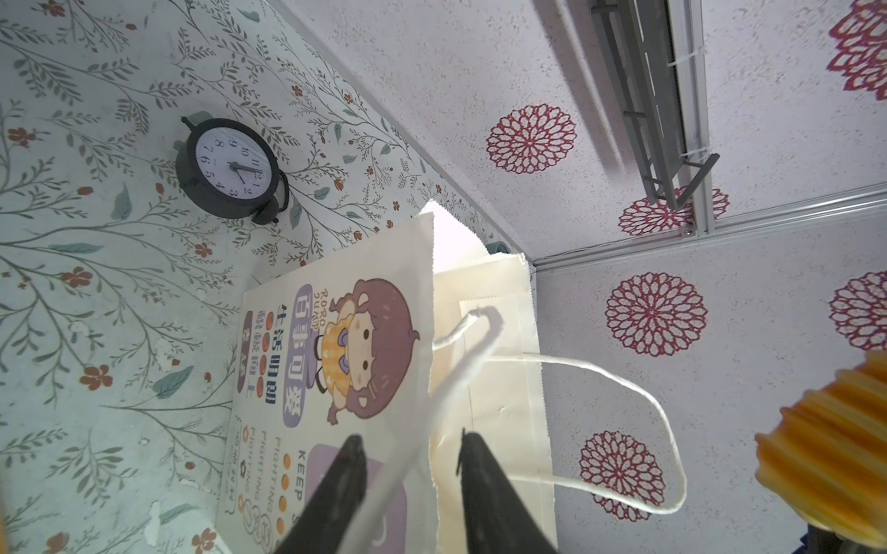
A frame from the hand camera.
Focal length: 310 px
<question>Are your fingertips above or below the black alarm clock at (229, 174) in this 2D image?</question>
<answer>Below</answer>
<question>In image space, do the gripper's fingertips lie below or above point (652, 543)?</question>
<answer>Above</answer>
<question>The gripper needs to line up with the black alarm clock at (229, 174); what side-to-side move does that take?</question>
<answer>Left 18.8 cm</answer>
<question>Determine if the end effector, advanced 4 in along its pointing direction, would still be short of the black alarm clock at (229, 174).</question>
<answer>Yes</answer>
